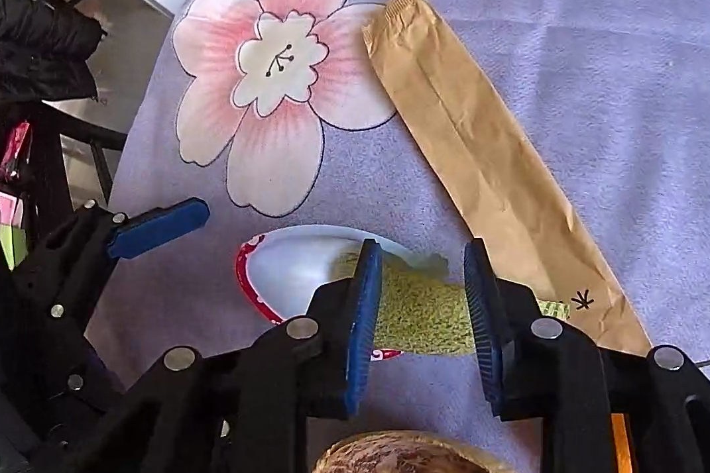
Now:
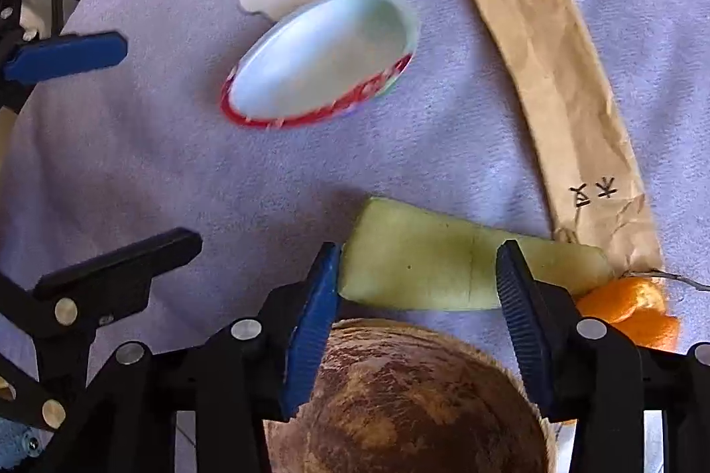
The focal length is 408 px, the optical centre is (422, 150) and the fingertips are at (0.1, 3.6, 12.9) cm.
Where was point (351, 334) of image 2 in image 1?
[357, 447]
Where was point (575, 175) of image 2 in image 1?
[550, 295]
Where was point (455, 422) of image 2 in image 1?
out of view
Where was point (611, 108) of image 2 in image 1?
[573, 222]
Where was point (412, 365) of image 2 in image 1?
[413, 452]
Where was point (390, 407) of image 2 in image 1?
out of view
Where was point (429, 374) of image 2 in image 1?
[430, 453]
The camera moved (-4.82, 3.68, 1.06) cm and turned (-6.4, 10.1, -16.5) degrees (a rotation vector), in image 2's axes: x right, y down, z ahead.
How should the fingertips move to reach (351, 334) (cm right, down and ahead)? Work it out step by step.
Same point in image 1: (357, 447)
Lens distortion: too large to triangulate
Estimated depth ≈ 11.1 cm
Right of the camera ≈ -2.1 cm
Down from the camera ≈ 5.4 cm
From the fingertips = (right, down, depth) − fingertips = (-2.1, 5.4, 11.1) − (0.1, 3.6, 12.9) = (-2.2, 1.8, -1.8) cm
Between the fingers? maybe
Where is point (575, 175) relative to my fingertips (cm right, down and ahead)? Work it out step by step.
Same point in image 1: (550, 295)
Lens distortion: large, but it has little effect on this depth
Corrected for the turn = (550, 295) rotated by (6.4, -10.1, 16.5) degrees = (436, 261)
Shift in x = 436 − 575 = -139 px
Pixels from centre = 436 − 422 = 14 px
Depth = (focal length × move right − pixels from centre × move ahead) ÷ shift = (408 × (-4.82) − 14 × 1.06) ÷ (-139) = (-1966.56 − 14.84) ÷ (-139) = -1981.4 ÷ (-139) = 14.3 cm
Right of the camera ≈ 5.6 cm
Down from the camera ≈ 0.9 cm
From the fingertips = (right, down, depth) − fingertips = (5.6, 0.9, 14.3) − (0.1, 3.6, 12.9) = (5.5, -2.7, 1.4) cm
Between the fingers? no
